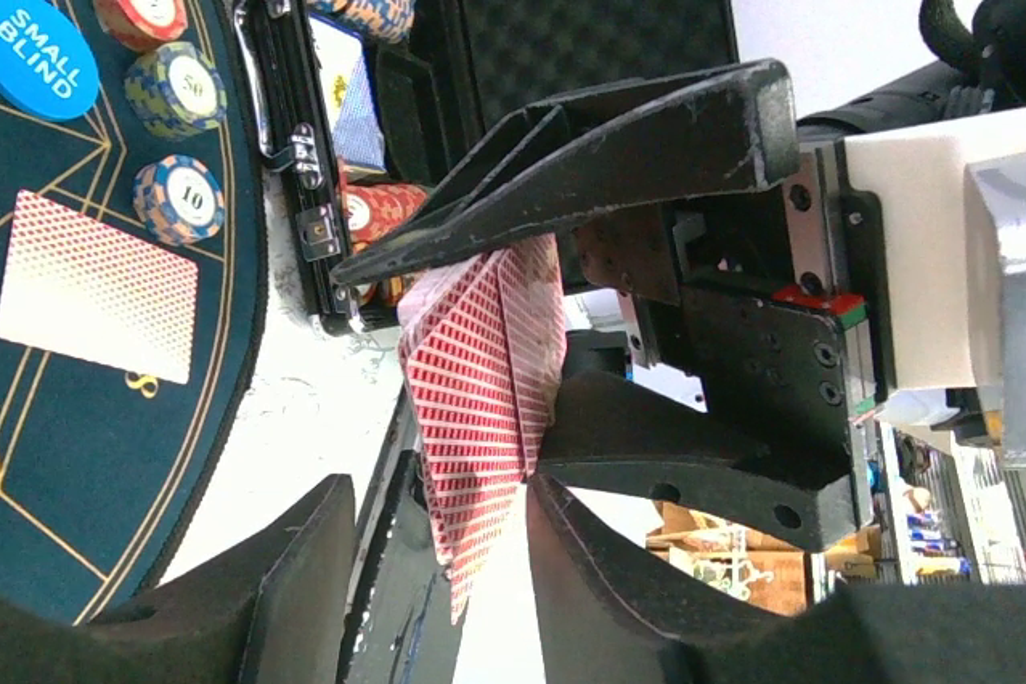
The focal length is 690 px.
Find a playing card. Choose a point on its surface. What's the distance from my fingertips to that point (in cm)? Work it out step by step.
Where the fingertips would meet: at (442, 479), depth: about 14.9 cm
Playing card: at (97, 289), depth: about 29.8 cm
Forward = object depth - fingertip depth = 29.8 - 14.9 = 14.9 cm
Right of the fingertips: about -15.2 cm
Down from the fingertips: about -6.3 cm
Straight-line distance = sqrt(forward^2 + right^2 + down^2) = sqrt(14.9^2 + (-15.2)^2 + (-6.3)^2) = 22.2 cm
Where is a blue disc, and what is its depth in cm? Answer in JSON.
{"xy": [26, 40], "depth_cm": 27.8}
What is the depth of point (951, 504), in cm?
355.0
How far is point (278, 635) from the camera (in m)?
0.081
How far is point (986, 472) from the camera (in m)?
3.517
